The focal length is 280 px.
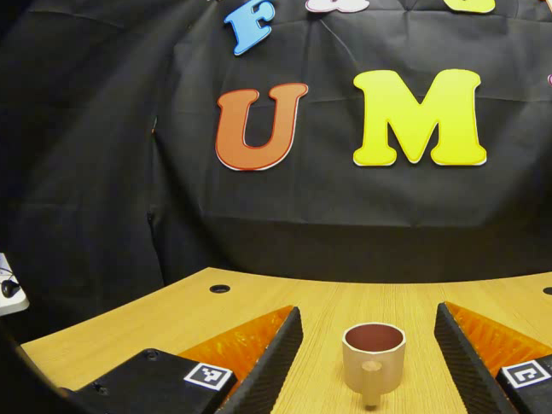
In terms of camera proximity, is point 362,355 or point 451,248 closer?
point 362,355

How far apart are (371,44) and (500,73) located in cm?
38.2

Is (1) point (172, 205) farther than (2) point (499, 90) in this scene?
Yes

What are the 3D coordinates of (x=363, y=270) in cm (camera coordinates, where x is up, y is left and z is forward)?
(-17.8, -20.8, 62.7)

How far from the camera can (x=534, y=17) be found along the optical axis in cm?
35.7

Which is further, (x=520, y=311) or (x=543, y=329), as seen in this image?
(x=520, y=311)

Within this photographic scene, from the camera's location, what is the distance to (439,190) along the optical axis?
55.0 centimetres

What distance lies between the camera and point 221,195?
76.8 centimetres

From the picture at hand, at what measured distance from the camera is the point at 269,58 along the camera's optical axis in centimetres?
74.7

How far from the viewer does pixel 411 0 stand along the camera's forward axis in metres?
0.549

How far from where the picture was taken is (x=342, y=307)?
0.504 meters

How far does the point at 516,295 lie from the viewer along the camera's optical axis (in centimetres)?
37.8

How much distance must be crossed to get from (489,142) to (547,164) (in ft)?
0.590

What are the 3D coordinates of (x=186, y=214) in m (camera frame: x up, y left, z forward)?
(-0.028, 0.287, 0.832)

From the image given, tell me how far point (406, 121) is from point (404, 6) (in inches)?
18.88

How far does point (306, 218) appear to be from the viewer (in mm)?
675

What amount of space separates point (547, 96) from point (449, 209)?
18.73 inches

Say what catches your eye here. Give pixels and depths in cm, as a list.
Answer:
- wooden desktop [308, 293]: 59.7 cm
- beige cup [374, 363]: 21.4 cm
